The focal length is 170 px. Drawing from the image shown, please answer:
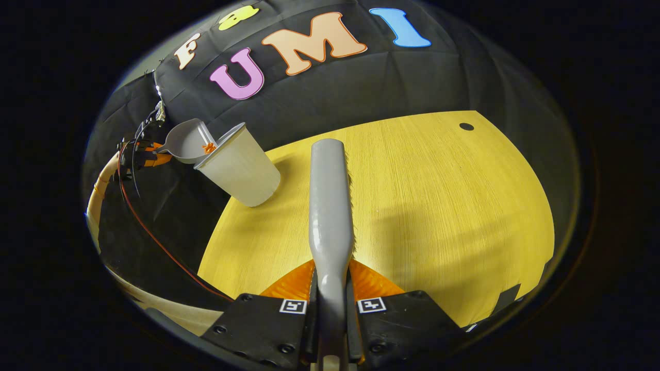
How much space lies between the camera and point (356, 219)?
38.9 cm

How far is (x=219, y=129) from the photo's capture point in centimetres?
87.8

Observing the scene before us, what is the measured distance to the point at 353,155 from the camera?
57.4 centimetres

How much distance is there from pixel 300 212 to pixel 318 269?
0.374 metres

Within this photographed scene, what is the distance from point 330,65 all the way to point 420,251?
889 mm

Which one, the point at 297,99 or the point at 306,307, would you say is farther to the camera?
the point at 297,99

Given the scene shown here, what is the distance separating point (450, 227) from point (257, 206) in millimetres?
613

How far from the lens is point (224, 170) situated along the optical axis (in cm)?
40.9

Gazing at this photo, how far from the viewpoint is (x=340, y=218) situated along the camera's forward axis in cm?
12.5

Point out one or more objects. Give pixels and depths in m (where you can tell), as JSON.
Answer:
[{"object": "bin", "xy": [237, 168], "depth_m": 0.431}, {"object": "yellow desktop", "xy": [439, 206], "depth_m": 0.322}, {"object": "grey broom", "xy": [330, 206], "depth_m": 0.128}, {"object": "dustpan", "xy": [184, 141]}, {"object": "red cable", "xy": [170, 255]}, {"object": "orange paper ball", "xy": [209, 147]}]

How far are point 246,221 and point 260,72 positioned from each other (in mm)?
859

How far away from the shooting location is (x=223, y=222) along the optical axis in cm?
59.2

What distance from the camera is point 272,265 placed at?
0.375 metres

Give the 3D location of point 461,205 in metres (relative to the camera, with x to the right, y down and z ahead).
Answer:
(0.306, 0.042, 0.296)

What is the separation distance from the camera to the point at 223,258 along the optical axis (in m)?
0.447

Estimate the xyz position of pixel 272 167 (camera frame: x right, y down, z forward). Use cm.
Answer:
(-21.2, -9.0, 56.4)

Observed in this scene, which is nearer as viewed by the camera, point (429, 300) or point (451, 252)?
point (429, 300)

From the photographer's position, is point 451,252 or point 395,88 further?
point 395,88
